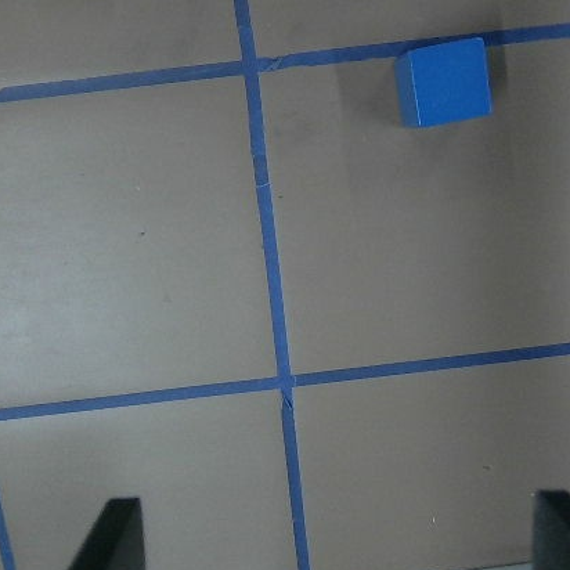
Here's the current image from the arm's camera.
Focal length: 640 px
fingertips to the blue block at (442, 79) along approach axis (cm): 27.3
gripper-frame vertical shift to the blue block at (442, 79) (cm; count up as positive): 15.5
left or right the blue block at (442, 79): right
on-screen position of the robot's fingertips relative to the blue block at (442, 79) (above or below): below
